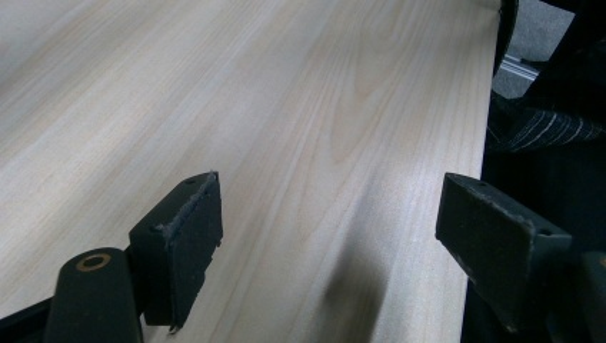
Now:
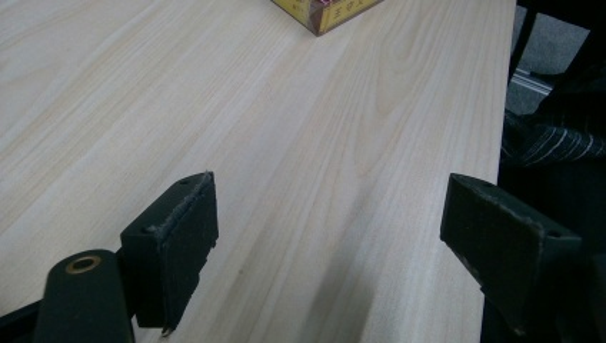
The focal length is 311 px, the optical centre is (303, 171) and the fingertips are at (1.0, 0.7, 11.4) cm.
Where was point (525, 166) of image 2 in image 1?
[512, 151]
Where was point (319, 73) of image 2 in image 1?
[295, 53]
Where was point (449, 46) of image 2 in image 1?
[434, 24]
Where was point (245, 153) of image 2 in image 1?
[213, 139]
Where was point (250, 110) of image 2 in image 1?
[220, 93]
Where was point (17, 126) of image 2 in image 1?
out of view
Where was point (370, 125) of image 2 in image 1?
[349, 107]
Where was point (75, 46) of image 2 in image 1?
[25, 24]
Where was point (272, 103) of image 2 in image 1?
[244, 85]
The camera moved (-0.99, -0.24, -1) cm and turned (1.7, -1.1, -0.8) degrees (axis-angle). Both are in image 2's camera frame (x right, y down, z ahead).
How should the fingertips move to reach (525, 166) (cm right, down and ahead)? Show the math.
In image 1: (512, 151)
Lens distortion: small
Corrected for the turn = (512, 151) rotated by (-1.7, 1.1, 0.8) degrees = (521, 163)
Parallax in x = 521 − 525 = -4 px, too small to triangulate
Depth by eye ≈ 22.3 cm
Right of the camera ≈ 16.1 cm
Down from the camera ≈ -0.4 cm
From the fingertips = (right, down, depth) − fingertips = (16.1, -0.4, 22.3) − (1.0, 0.7, 11.4) = (15.1, -1.1, 10.9) cm
Would closing now pinch that exact spot? no
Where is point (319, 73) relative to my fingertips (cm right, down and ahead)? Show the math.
In image 1: (295, 53)
Lens distortion: small
Corrected for the turn = (295, 53) rotated by (-1.7, 1.1, 0.8) degrees = (303, 63)
Parallax in x = 303 − 319 = -16 px
Pixels from centre = 303 − 303 = 0 px
Depth = (focal length × move right − pixels from centre × move ahead) ÷ parallax = (311 × (-0.99) − 0 × (-1)) ÷ (-16) = (-307.89 − 0) ÷ (-16) = -307.89 ÷ (-16) = 19.2 cm
Right of the camera = (x − centre x) × depth ÷ focal length = (319 − 303) × 19.2 ÷ 311 = 1.0 cm
Down from the camera = (y − centre y) × depth ÷ focal length = (73 − 171) × 19.2 ÷ 311 = -6.1 cm
From the fingertips = (right, down, depth) − fingertips = (1.0, -6.1, 19.2) − (1.0, 0.7, 11.4) = (0.0, -6.8, 7.8) cm
Would closing now pinch that exact spot? no
